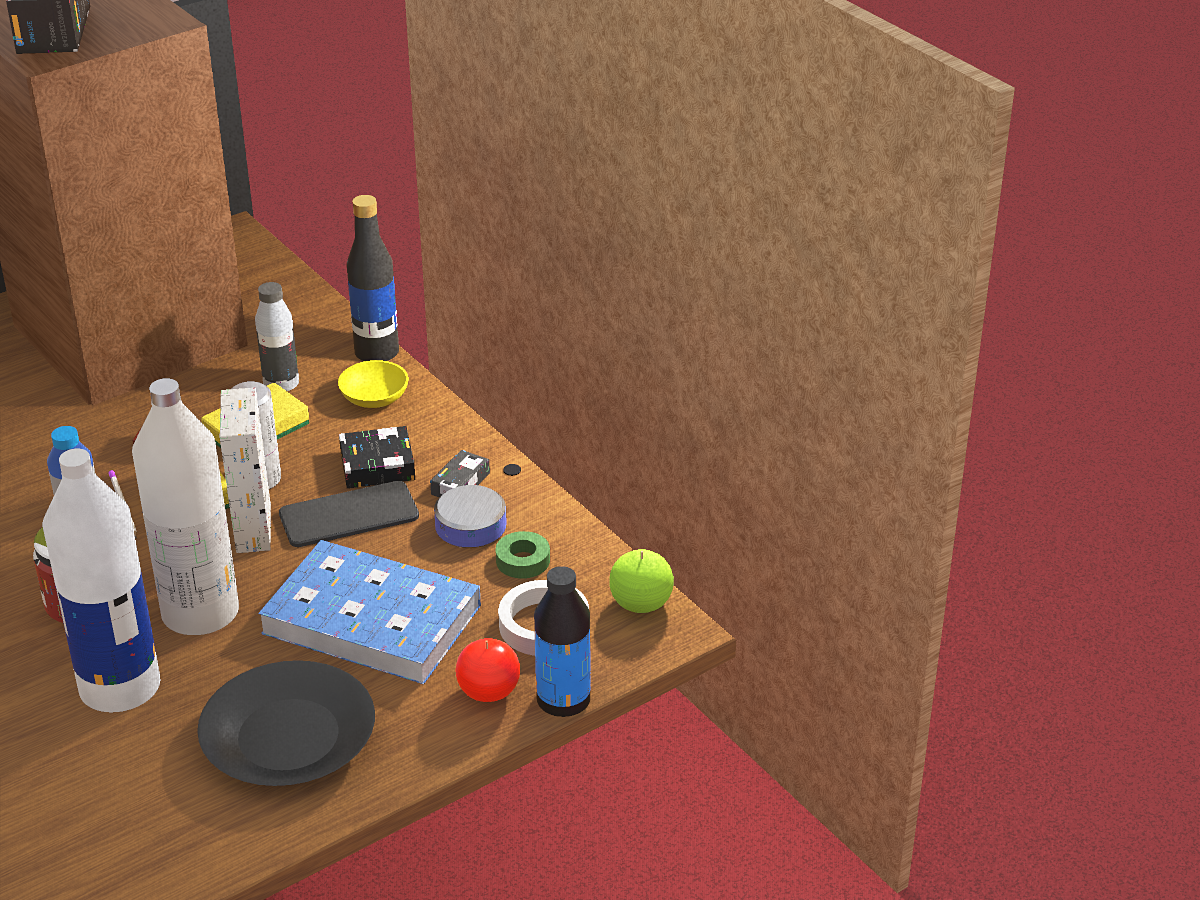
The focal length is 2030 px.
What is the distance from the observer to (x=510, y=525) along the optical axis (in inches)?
95.73

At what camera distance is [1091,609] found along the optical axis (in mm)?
3252

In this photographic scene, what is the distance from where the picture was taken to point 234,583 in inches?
90.07

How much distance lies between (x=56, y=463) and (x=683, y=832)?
1046 mm

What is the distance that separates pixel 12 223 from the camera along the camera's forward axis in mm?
2606

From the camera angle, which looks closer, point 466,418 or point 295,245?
point 466,418

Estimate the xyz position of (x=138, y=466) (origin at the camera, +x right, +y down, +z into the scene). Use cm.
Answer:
(-49.0, 1.8, 215.2)

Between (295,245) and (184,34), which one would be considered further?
(295,245)

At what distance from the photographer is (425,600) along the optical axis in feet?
7.469

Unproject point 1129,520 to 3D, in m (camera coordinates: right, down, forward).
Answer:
(0.897, 0.119, 3.432)

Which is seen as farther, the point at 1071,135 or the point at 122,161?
the point at 1071,135

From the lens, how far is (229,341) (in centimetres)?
271.7

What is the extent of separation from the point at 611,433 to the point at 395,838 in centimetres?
66.2

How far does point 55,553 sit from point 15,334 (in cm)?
79.0

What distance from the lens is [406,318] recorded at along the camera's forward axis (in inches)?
154.82

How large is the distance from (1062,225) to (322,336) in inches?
78.60

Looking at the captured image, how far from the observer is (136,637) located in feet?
7.019
